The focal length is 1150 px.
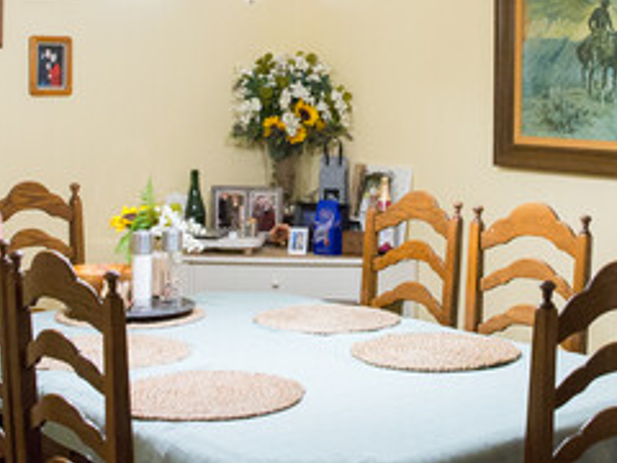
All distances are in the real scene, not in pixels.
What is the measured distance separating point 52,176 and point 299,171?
1.06m

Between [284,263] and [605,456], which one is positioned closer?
[605,456]

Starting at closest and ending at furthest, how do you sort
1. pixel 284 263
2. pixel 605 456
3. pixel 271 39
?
pixel 605 456 → pixel 284 263 → pixel 271 39

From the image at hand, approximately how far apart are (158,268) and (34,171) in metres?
1.21

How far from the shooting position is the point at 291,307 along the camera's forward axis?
3147mm

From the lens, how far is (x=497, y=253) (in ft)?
13.4

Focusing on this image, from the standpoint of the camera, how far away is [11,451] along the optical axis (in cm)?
223

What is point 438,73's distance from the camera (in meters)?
4.21

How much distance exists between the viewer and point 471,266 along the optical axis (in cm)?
311

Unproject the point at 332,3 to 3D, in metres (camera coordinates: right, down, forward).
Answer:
(0.10, -0.93, 4.60)

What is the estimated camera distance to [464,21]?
13.5ft

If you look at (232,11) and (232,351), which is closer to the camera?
(232,351)

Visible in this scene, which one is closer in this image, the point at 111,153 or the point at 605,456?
the point at 605,456

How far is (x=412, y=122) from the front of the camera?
4.33 m

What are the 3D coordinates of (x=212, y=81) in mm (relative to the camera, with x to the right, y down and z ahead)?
(-382, -599, 4538)

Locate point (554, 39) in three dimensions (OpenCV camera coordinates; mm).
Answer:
(825, -642, 3776)

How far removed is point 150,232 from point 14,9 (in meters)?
1.38

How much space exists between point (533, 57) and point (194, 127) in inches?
54.8

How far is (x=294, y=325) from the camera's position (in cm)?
293

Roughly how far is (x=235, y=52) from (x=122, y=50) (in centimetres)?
52

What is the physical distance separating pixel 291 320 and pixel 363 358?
414 millimetres

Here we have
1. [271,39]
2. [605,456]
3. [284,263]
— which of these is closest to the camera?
[605,456]

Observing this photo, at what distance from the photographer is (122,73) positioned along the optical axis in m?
4.28
